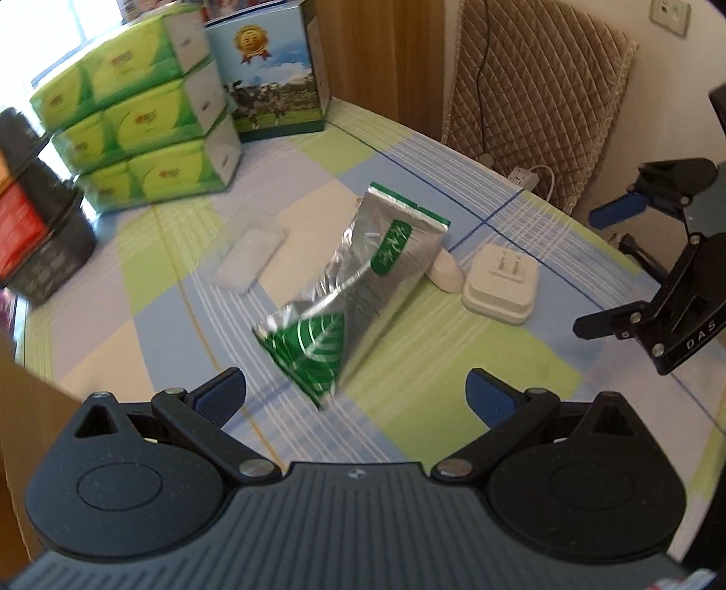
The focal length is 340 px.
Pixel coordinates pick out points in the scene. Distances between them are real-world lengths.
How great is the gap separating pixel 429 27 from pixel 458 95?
20.5cm

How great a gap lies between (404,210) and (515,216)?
0.14m

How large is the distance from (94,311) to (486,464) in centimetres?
44.0

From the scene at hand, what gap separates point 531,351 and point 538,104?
0.64 metres

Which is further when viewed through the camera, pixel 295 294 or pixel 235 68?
pixel 235 68

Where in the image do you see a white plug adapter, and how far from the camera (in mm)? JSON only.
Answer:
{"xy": [502, 284], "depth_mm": 263}

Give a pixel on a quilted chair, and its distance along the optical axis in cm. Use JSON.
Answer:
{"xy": [540, 86], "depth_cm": 56.7}

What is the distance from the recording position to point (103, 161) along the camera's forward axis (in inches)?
13.68

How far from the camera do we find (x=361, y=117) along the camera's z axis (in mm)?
485

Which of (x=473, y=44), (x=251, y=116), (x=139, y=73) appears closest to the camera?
(x=139, y=73)

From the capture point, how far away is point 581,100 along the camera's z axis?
0.51 meters

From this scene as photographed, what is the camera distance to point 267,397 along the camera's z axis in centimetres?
25.8

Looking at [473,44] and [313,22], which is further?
[473,44]

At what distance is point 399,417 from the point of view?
240 mm

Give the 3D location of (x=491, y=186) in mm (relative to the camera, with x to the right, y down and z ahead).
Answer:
(162, -122, 370)

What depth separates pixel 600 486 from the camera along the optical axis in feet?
0.14

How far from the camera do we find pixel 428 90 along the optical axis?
0.82 metres

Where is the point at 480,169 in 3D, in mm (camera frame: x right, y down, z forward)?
(157, -150, 388)

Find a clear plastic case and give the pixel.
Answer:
(250, 252)

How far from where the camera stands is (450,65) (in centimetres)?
75.3
